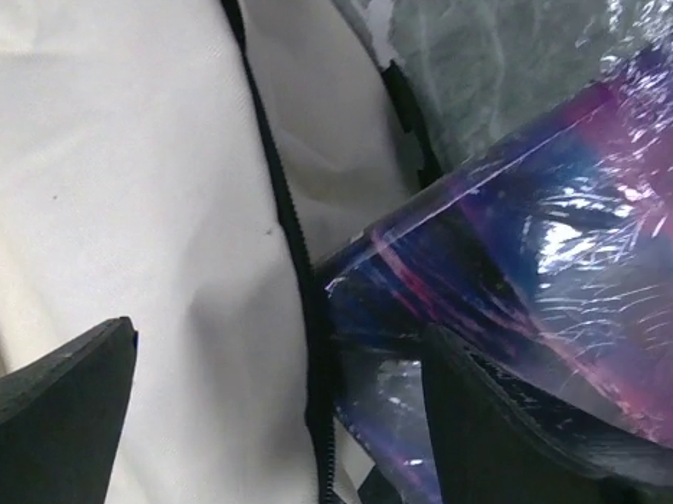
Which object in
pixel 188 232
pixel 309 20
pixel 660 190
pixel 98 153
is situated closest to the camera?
pixel 660 190

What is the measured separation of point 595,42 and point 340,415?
0.604ft

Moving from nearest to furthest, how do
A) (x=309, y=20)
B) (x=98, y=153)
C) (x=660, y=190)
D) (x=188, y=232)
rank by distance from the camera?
1. (x=660, y=190)
2. (x=188, y=232)
3. (x=98, y=153)
4. (x=309, y=20)

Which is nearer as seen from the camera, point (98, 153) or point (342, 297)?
point (342, 297)

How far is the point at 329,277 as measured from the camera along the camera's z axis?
0.156 meters

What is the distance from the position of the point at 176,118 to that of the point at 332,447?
0.302 feet

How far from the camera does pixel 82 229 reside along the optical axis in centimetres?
19.3

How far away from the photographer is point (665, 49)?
134mm

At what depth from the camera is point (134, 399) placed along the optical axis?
0.604ft

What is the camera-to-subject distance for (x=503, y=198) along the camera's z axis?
0.475ft

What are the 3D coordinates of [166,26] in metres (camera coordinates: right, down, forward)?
(-0.043, -0.057, 0.157)

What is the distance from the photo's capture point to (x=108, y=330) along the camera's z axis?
0.423 ft

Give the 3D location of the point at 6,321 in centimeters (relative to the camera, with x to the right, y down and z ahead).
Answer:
(-13.3, 2.8, 24.3)

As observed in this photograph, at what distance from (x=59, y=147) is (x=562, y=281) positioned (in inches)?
6.23

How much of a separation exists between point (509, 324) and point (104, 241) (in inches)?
4.70

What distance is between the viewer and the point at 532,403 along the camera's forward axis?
0.095m

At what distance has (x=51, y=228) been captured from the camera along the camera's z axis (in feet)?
0.669

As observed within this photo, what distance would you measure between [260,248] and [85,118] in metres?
0.086

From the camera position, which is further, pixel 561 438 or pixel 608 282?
pixel 608 282

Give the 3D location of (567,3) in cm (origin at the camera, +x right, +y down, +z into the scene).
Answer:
(8.9, -9.7, 24.7)

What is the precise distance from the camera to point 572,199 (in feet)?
0.469

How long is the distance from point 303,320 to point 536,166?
0.207ft

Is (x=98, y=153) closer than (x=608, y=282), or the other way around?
(x=608, y=282)
